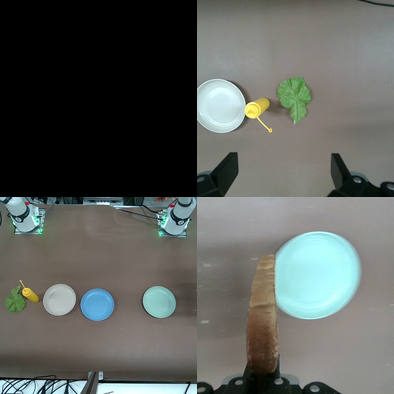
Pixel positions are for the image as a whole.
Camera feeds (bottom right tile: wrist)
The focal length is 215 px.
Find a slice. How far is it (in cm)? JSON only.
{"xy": [262, 320], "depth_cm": 12.8}
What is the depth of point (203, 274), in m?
0.457
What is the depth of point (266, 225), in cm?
44.2
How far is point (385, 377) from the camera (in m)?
0.615
